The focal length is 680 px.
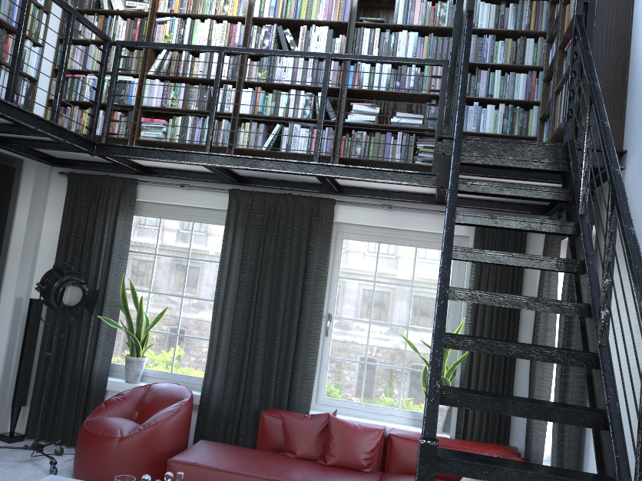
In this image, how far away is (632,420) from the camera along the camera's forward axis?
295 centimetres

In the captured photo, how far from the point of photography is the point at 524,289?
18.0ft

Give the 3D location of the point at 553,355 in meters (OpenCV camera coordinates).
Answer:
(0.82, 0.41, 2.44)

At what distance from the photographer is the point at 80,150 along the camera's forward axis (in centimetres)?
510

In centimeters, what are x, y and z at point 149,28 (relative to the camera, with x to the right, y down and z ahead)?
(-153, -189, 597)

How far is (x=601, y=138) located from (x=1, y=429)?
219 inches

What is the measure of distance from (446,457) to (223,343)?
3826 millimetres

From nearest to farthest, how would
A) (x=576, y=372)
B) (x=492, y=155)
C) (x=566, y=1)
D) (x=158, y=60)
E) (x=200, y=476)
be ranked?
(x=492, y=155) < (x=576, y=372) < (x=566, y=1) < (x=200, y=476) < (x=158, y=60)

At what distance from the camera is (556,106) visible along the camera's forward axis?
163 inches

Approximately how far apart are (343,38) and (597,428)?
4.17 m

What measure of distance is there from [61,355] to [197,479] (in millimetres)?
2016

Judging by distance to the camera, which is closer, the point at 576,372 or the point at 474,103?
the point at 576,372

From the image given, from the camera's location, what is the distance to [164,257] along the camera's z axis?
20.3ft

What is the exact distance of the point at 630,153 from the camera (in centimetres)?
338

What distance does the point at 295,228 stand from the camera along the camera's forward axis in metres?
5.75

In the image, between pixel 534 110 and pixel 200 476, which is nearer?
pixel 200 476

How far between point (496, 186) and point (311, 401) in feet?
9.97

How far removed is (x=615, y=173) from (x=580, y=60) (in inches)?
56.1

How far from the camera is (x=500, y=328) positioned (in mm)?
5417

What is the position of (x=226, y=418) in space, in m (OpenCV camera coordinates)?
(-0.78, 1.47, 5.70)

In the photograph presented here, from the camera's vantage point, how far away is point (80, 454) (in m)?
5.05

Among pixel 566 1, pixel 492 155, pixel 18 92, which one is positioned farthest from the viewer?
pixel 18 92

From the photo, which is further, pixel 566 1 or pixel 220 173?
pixel 220 173
